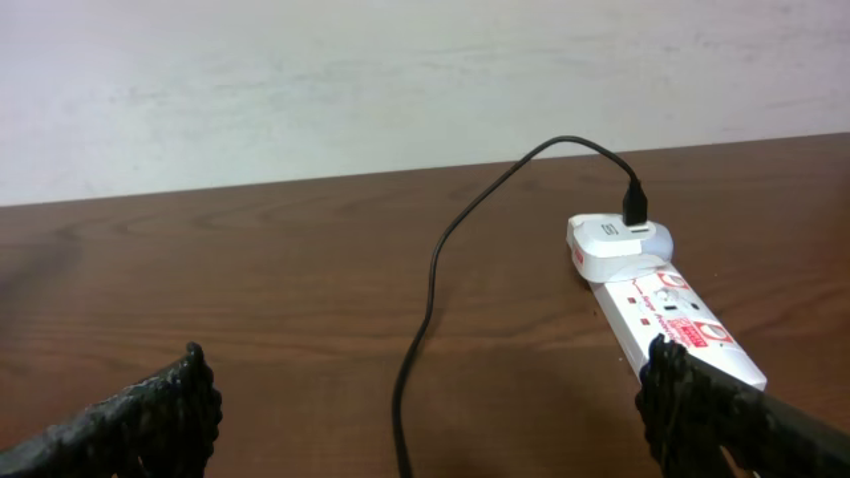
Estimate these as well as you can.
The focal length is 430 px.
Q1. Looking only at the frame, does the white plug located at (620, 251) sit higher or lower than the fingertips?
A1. higher

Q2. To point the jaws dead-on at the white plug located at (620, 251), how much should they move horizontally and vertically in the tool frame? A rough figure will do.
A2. 15 centimeters to the right, 7 centimeters down

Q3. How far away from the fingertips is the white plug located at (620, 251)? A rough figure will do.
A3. 27 centimeters

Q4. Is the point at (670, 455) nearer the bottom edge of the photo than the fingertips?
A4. yes

